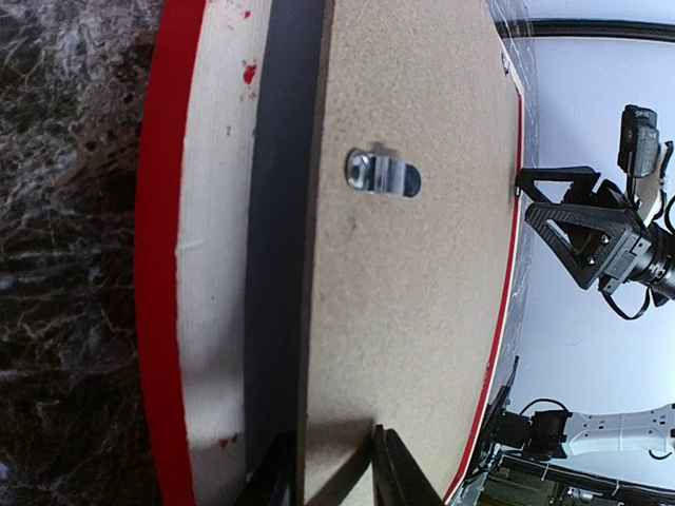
Question: Give me the range from the camera to the surface at (543,392).
Answer: 68.9 cm

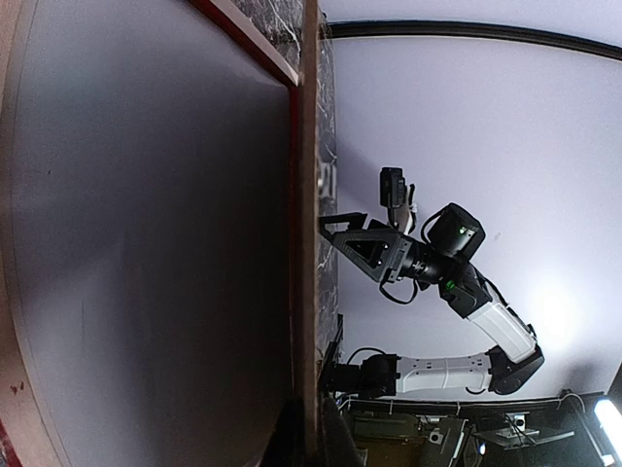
Question: Give me the range from the camera to the surface at (496,215).
Answer: 71.2 cm

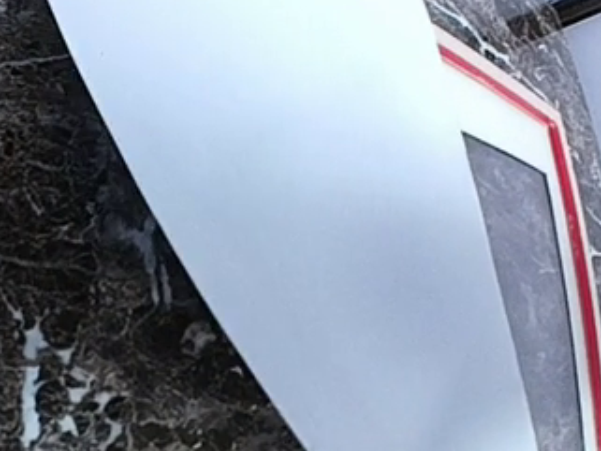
Question: Give me the range from the camera to the surface at (439,116).
Answer: 39.0 cm

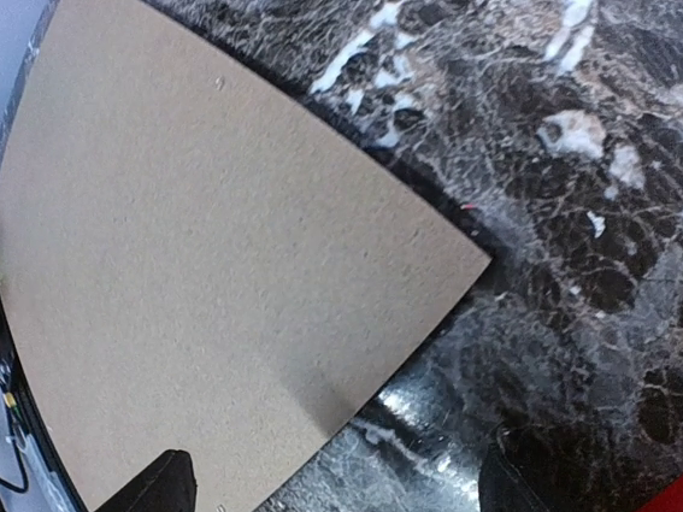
Question: Give me the range from the camera to the surface at (341,157).
Answer: 11.7 cm

